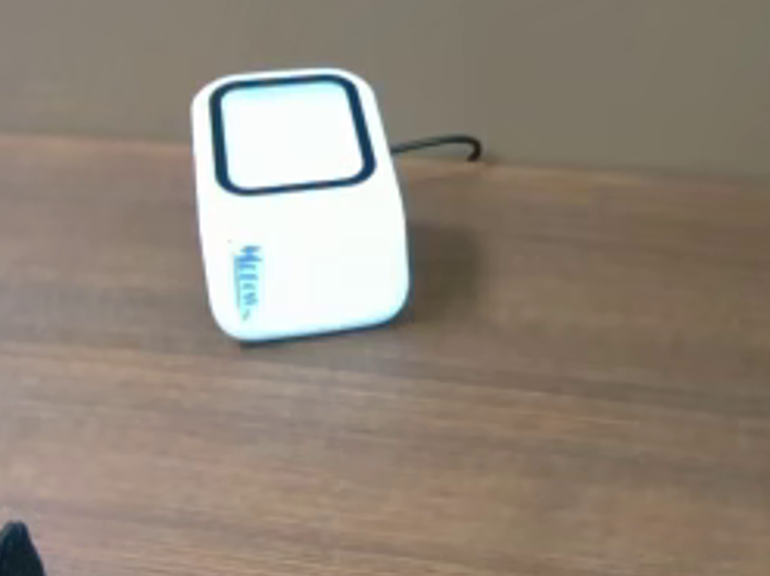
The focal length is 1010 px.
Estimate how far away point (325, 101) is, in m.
0.501
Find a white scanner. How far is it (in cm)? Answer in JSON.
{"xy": [294, 160], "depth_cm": 46.9}
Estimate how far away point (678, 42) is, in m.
0.585
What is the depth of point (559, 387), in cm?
42.9
